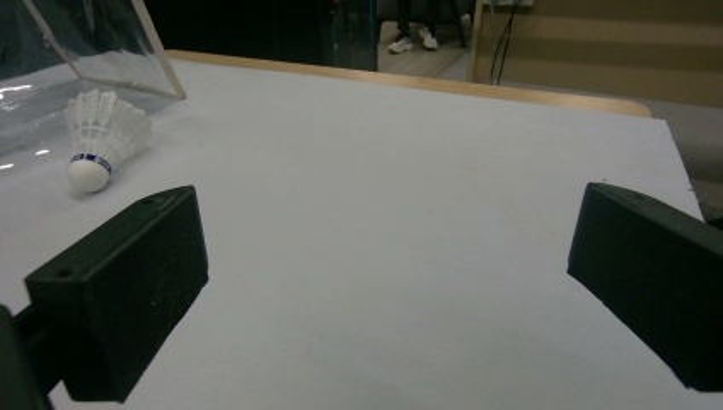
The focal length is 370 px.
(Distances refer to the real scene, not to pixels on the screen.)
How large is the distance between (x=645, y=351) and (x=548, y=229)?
8.3 cm

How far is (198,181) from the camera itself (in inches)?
11.42

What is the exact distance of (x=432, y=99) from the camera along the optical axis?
403mm

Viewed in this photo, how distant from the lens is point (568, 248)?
0.218 m

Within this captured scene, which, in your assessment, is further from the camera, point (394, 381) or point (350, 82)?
point (350, 82)

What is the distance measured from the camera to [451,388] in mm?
156

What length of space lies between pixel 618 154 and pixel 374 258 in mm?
226

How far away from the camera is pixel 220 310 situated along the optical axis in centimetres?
19.1

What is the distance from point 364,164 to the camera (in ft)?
0.986

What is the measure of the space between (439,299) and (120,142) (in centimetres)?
28.0

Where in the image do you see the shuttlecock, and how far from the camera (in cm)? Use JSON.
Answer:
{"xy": [98, 135], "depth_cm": 29.0}

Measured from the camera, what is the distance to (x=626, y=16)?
1144 millimetres

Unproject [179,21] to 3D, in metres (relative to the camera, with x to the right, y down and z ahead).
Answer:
(-0.613, -0.628, 1.250)

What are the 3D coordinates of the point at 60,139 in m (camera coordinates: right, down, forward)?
(-0.295, -0.066, 0.362)

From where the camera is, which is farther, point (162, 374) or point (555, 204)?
point (555, 204)

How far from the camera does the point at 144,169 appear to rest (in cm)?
30.8

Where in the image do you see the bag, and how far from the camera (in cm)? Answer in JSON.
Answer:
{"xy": [84, 43], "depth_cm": 45.8}

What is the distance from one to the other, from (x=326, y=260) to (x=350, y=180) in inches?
3.34

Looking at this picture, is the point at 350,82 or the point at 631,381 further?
the point at 350,82
